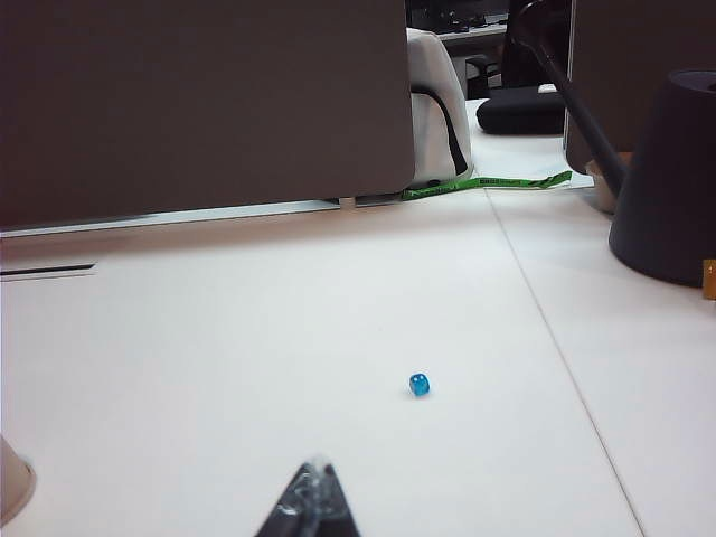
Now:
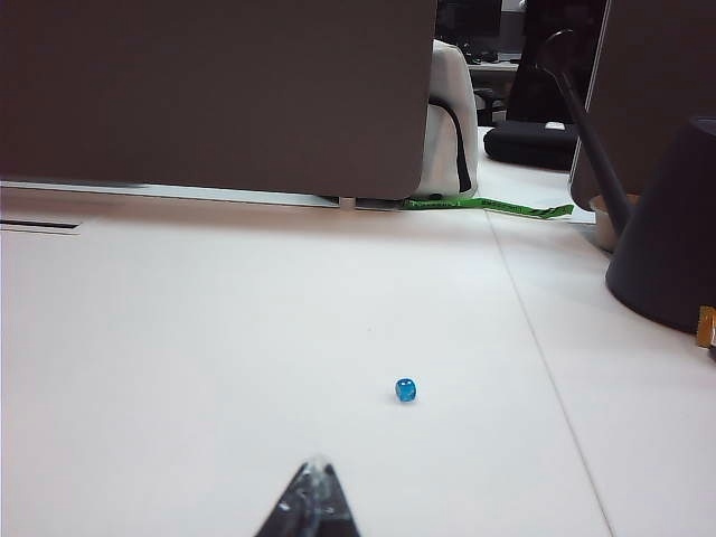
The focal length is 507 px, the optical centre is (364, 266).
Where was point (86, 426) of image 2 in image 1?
[126, 460]
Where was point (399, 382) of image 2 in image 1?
[412, 377]
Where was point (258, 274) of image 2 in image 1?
[269, 288]
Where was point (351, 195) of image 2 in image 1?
[349, 195]
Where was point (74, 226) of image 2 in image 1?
[90, 266]
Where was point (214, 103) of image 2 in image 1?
[203, 127]
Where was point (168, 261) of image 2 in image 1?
[182, 287]
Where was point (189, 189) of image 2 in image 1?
[194, 212]
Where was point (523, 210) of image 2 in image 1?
[521, 184]
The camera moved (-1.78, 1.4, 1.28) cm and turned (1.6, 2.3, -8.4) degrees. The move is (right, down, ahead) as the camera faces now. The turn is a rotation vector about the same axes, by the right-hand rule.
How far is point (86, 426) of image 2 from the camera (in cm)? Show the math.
Same point in image 1: (126, 460)
Lens distortion: small
Corrected for the turn = (126, 460) rotated by (-1.6, -2.3, 8.4) degrees = (70, 441)
Parallax in x = 70 - 86 = -16 px
Pixels from centre = 70 - 364 = -294 px
Depth = (focal length * move right - pixels from centre * move ahead) / parallax = (507 * (-1.78) - (-294) * 1.28) / (-16) = (-902.46 - (-376.32)) / (-16) = -526.14 / (-16) = 32.9 cm
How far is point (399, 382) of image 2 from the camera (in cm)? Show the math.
Same point in image 1: (412, 377)
Lens distortion: small
Corrected for the turn = (412, 377) rotated by (-1.6, -2.3, 8.4) degrees = (374, 396)
Parallax in x = 374 - 399 = -25 px
Pixels from centre = 374 - 364 = 10 px
Depth = (focal length * move right - pixels from centre * move ahead) / parallax = (507 * (-1.78) - 10 * 1.28) / (-25) = (-902.46 - 12.8) / (-25) = -915.26 / (-25) = 36.6 cm
